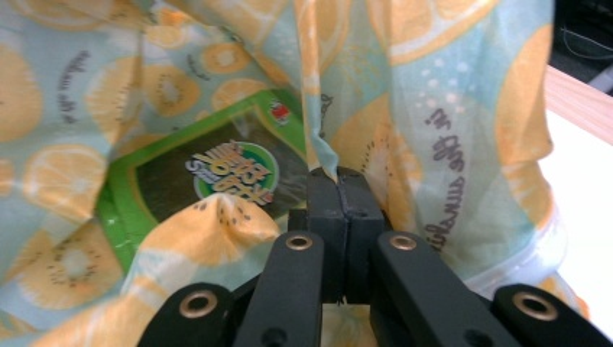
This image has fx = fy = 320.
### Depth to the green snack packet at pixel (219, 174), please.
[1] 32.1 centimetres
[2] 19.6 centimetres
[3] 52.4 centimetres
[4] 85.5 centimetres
[2]

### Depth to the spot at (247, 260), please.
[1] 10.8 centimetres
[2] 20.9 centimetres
[1]

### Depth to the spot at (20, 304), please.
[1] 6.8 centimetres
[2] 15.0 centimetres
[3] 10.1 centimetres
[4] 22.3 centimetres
[2]

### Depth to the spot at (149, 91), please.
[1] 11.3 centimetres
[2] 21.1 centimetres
[2]

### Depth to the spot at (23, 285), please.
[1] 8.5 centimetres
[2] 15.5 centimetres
[2]

